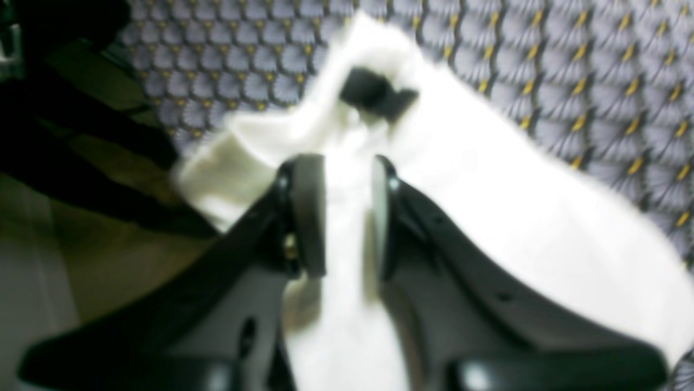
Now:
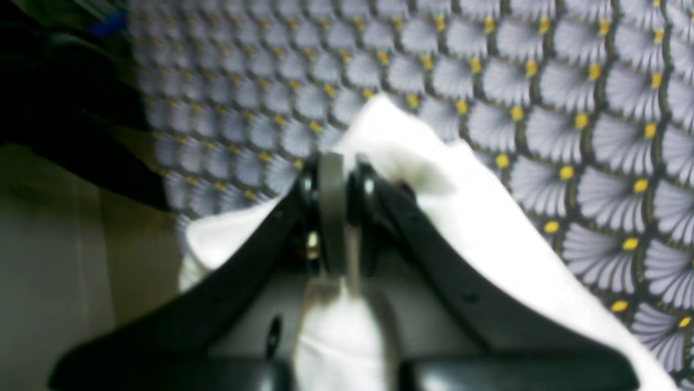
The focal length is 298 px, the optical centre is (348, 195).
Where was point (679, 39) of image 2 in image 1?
out of view
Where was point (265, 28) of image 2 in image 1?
out of view
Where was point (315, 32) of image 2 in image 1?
out of view
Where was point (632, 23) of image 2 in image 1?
out of view
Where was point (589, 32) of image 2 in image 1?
out of view
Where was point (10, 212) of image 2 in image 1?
out of view
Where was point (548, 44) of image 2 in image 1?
out of view
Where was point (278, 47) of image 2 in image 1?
out of view
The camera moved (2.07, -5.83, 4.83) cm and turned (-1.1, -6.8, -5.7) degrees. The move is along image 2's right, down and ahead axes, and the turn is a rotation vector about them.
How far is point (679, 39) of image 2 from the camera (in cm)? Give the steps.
Same point in image 1: out of view, so can't triangulate
Estimated depth ≈ 12.9 cm
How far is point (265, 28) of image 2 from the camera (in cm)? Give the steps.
Same point in image 1: out of view, so can't triangulate
Estimated depth ≈ 22.3 cm
